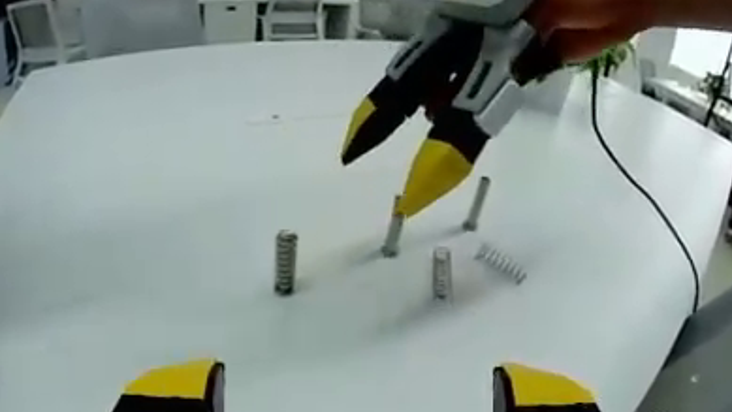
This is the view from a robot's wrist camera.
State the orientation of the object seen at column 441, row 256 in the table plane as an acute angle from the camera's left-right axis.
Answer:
Approx. 83°.
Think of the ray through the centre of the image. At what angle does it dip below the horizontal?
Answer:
Approx. 33°.
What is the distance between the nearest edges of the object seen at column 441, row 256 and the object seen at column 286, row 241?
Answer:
Approx. 11 centimeters.
